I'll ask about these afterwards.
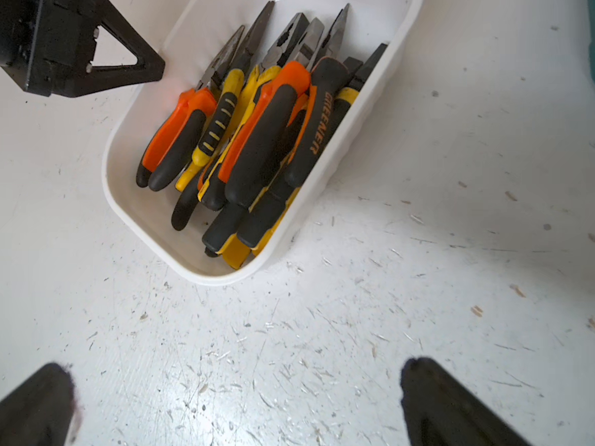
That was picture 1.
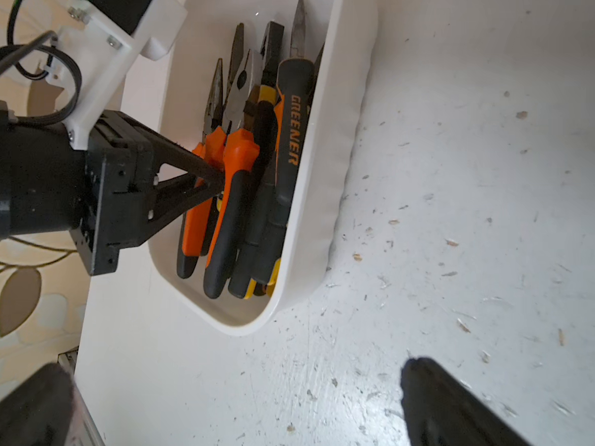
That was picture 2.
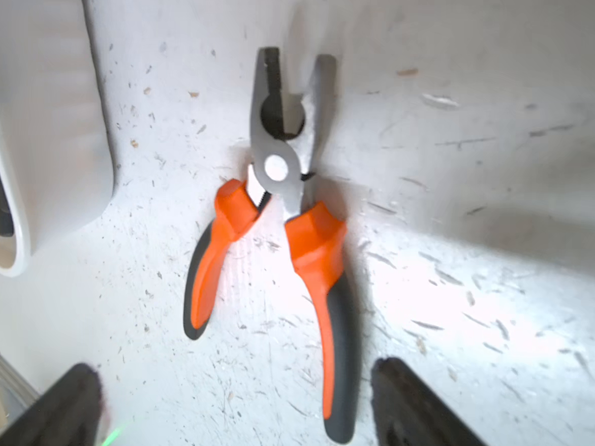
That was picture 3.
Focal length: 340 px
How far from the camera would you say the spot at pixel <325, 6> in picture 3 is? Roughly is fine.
~11 centimeters
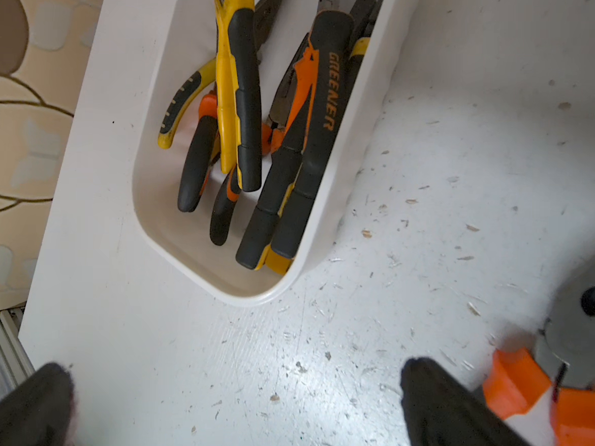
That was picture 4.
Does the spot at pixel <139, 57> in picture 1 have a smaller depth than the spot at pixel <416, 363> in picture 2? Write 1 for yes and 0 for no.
0
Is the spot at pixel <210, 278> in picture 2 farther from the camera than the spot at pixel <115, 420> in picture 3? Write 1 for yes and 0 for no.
0
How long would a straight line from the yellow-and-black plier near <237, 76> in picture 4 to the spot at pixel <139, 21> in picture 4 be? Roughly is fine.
~24 centimeters
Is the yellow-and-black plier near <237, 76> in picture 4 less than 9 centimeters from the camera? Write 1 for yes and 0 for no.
0
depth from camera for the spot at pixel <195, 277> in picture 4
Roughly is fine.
~21 centimeters
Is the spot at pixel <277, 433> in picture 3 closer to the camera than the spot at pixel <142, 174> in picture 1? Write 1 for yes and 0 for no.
1
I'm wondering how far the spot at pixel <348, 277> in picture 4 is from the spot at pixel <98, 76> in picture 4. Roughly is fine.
~37 centimeters
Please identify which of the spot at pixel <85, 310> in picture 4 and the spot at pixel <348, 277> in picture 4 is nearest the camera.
the spot at pixel <348, 277> in picture 4
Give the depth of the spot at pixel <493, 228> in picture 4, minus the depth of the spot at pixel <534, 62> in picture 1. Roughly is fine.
-5 centimeters
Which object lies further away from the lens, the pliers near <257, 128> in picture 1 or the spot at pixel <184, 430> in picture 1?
the spot at pixel <184, 430> in picture 1
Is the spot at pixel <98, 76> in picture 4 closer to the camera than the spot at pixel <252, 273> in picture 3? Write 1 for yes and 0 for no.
0
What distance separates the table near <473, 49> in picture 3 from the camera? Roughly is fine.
~10 centimeters
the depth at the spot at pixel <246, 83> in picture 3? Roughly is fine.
~13 centimeters
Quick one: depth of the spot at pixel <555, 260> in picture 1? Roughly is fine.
~23 centimeters
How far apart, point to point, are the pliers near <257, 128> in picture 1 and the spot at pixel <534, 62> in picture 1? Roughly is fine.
~19 centimeters
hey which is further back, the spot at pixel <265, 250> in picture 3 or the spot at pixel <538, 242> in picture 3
the spot at pixel <265, 250> in picture 3
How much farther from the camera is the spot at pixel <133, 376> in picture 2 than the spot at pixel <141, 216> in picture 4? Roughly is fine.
16 centimeters
